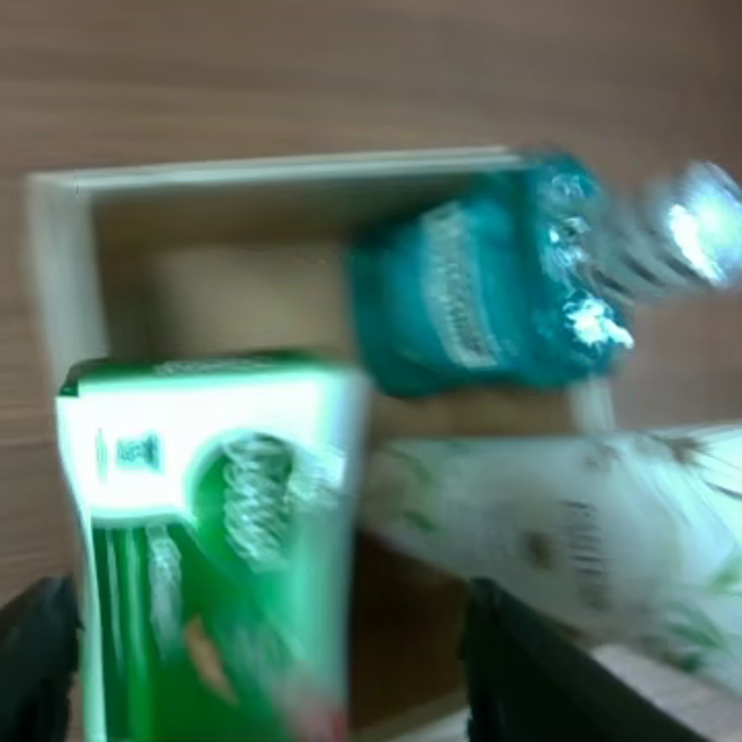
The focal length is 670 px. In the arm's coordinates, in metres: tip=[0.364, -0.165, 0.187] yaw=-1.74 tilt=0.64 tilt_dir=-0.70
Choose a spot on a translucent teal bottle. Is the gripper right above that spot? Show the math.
Translucent teal bottle: pixel (499, 281)
Going straight down, the gripper lands at: (103, 490)
Offset right in the picture ≈ 0.115 m
Offset up in the picture ≈ 0.076 m
Picture right, in the arm's axes = (cos(yaw), sin(yaw)) = (cos(-1.74), sin(-1.74)) = (-0.168, -0.986)
Picture up, in the arm's axes = (-sin(yaw), cos(yaw)) = (0.986, -0.168)
Move = offset right × picture right + offset up × picture up = 0.115 × (-0.168, -0.986) + 0.076 × (0.986, -0.168) = (0.056, -0.126) m
Goal = tip + move = (0.364, -0.165) + (0.056, -0.126) = (0.420, -0.291) m
Distance to move = √(0.056² + (-0.126)²) = 0.138 m
Lined up (within 0.02 m)? 0.138 ≥ 0.02, so no
